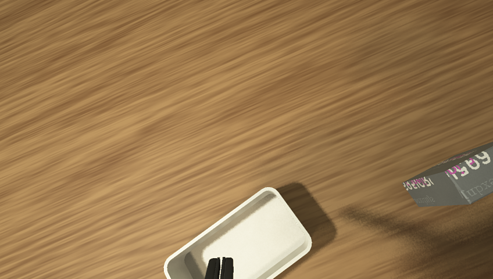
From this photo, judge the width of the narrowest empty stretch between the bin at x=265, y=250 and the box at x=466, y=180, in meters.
about 0.085 m
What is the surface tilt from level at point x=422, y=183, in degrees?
about 90°
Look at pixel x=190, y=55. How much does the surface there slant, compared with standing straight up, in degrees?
about 90°
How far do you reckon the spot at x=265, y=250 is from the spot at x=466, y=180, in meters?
about 0.139 m
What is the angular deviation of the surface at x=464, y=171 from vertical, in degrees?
about 90°
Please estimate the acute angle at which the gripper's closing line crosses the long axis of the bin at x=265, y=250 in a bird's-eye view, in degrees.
about 32°
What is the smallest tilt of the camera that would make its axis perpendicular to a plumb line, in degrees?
about 72°
